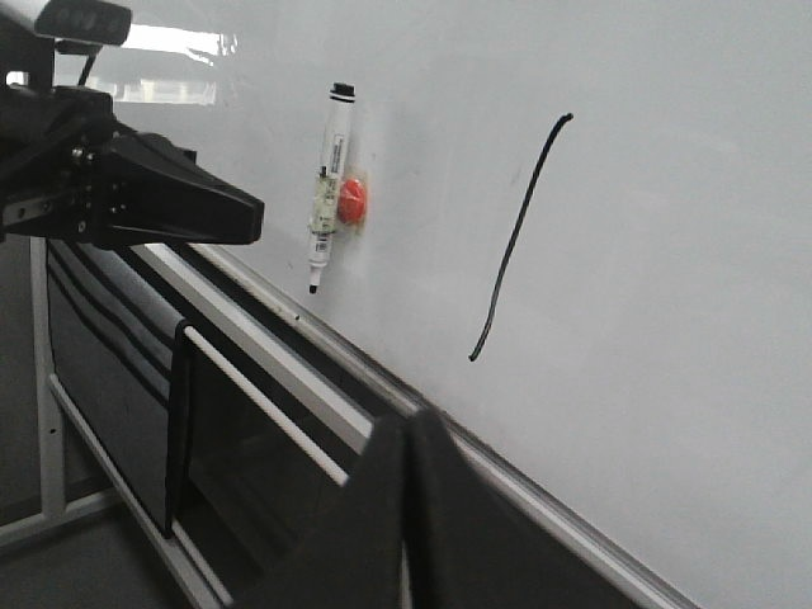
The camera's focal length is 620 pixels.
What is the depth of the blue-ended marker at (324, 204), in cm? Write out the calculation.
Physical size ≈ 13.7 cm
Endpoints: (311, 293), (344, 84)
Size in the image = sqrt((344 - 311)^2 + (293 - 84)^2) = 212 px
Distance from the camera = focal length * physical size / size in the image = 620 * 13.7 / 212 = 40.1 cm
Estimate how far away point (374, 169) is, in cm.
38.5
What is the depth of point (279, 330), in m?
0.50
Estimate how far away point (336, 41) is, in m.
0.39
